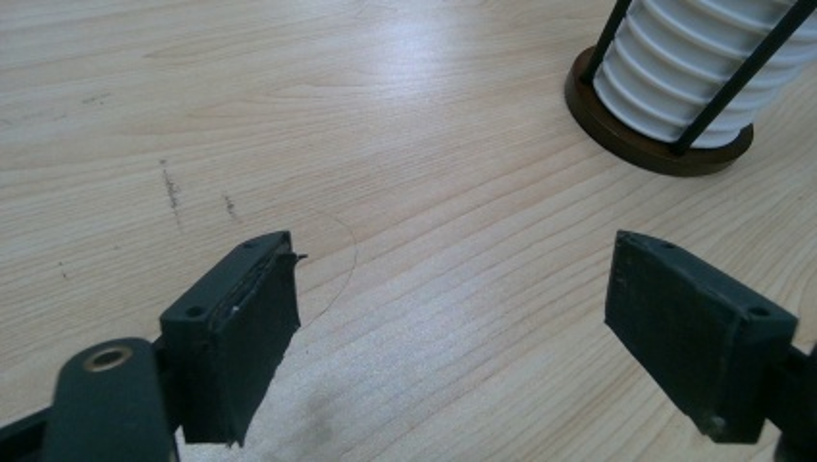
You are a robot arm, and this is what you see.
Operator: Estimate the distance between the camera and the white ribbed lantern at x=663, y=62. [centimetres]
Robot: 19.5 cm
